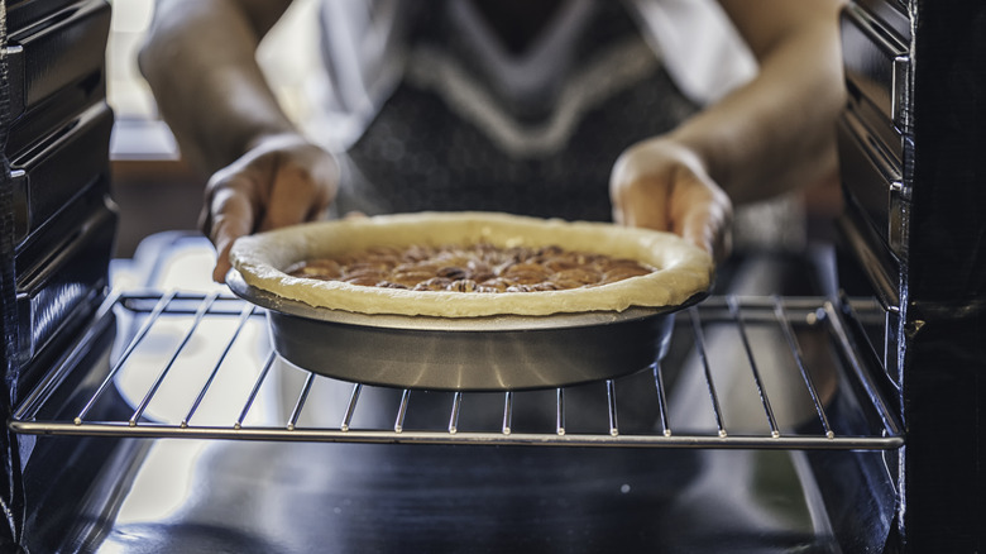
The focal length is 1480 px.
### Is the oven rack the larger one, or is the pie @ (473,266)?
The oven rack.

### Out of the pie @ (473,266) and the metal pie pan, which one is the farther away?
The more distant is the pie.

